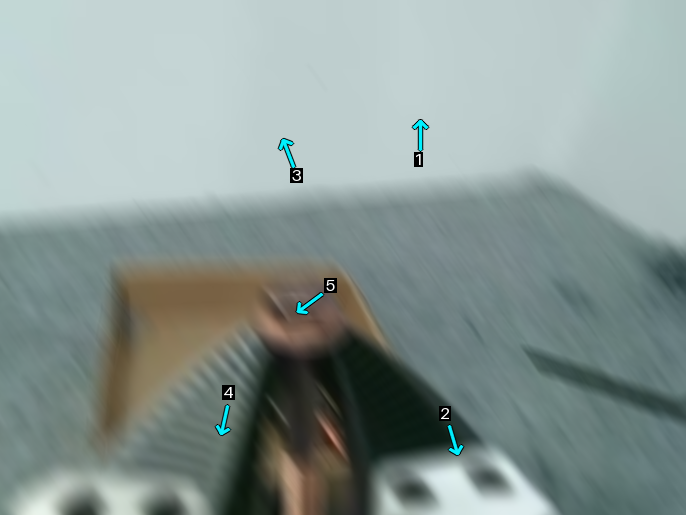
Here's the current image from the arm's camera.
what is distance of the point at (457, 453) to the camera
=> about 83 mm
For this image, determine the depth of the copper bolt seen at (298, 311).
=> about 113 mm
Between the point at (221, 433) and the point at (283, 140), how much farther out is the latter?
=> about 527 mm
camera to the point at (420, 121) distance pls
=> about 683 mm
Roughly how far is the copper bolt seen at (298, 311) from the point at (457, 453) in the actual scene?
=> about 47 mm
